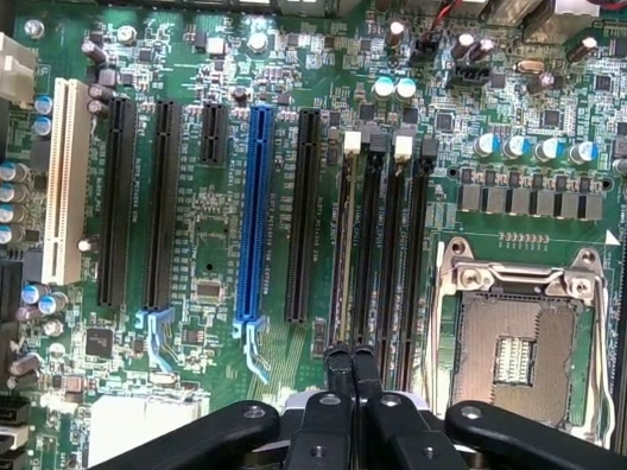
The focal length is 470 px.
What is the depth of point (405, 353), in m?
0.200
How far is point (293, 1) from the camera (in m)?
0.191
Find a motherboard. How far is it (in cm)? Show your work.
Position in the image: (254, 191)
Opposite edges: (4, 247), (626, 237)
Size in the image = √((626 − 4)² + (247 − 237)²) = 622 px
Real size ≈ 27.2 cm
Distance from the camera = focal length × real size / size in the image = 470 × 27.2 / 622 = 20.6 cm
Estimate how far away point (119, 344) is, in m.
0.207
